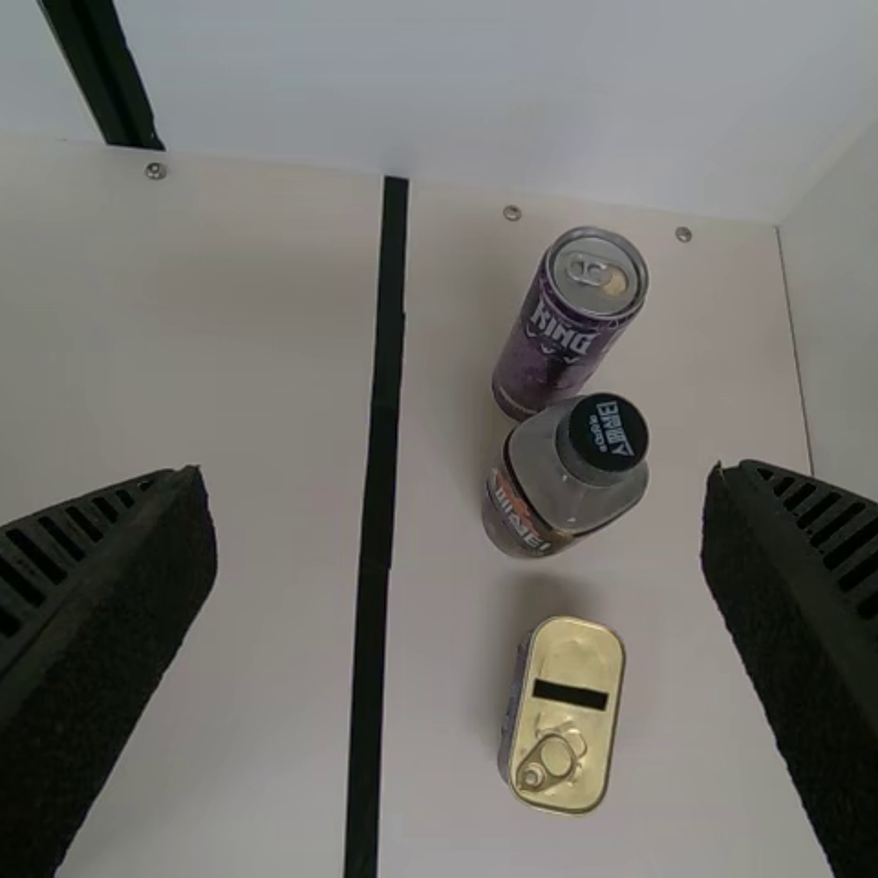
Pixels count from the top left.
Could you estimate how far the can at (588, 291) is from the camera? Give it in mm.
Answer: 363mm
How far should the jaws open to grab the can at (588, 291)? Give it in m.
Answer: 0.053m
